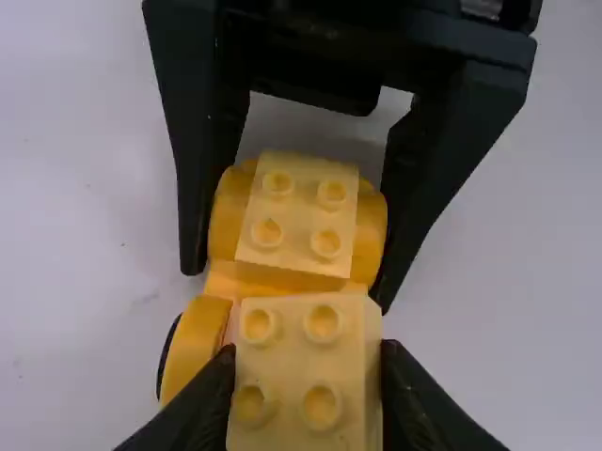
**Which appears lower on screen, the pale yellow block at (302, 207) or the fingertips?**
the fingertips

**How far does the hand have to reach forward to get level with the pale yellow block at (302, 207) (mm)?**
30 millimeters

